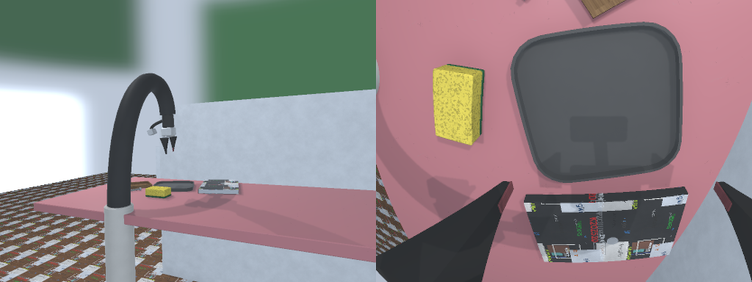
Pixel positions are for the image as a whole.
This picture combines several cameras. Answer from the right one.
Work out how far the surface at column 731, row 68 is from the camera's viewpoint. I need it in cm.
Around 20.5 centimetres.
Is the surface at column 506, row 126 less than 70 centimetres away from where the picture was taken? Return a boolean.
true
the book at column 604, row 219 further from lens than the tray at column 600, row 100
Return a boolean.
true
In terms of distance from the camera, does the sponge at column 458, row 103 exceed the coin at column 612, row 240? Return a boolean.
false
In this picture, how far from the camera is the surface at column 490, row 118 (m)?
Looks like 0.271 metres.
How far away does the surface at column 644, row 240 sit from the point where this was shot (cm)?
Approximately 33.0 centimetres.
